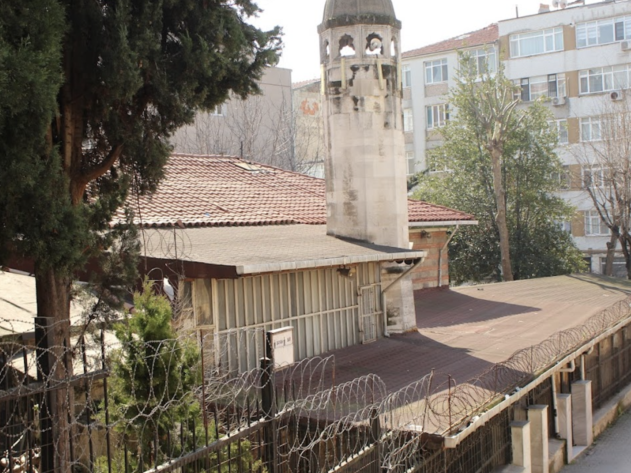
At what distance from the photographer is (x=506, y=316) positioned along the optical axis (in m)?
19.1

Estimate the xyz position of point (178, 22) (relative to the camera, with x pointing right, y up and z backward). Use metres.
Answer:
(-1.43, 2.22, -8.26)

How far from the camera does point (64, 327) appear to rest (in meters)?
7.03

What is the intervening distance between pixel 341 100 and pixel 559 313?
25.6 feet

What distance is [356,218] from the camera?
16186 mm

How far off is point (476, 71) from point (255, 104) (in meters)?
10.9

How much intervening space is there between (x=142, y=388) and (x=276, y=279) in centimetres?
539

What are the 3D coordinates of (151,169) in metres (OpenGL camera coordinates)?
(-1.82, 0.74, -8.79)

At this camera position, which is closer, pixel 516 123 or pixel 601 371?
pixel 601 371

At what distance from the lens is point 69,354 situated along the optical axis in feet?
16.3

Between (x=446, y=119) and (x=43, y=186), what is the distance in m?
39.0

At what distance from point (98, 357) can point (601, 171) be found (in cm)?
3101

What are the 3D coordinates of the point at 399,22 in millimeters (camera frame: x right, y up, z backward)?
(1736, 4424, -16583)

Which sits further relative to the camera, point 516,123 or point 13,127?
point 516,123

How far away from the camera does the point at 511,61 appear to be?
42.0 m

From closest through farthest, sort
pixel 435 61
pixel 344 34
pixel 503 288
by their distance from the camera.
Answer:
pixel 344 34 → pixel 503 288 → pixel 435 61

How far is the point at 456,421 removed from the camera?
30.6 feet

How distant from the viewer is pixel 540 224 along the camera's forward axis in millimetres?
34026

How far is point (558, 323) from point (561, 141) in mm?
25316

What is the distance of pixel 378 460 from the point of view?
24.8ft

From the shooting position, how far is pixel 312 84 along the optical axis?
50379 millimetres

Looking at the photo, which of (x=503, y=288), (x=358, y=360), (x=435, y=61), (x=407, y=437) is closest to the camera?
(x=407, y=437)

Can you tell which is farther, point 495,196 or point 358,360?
point 495,196
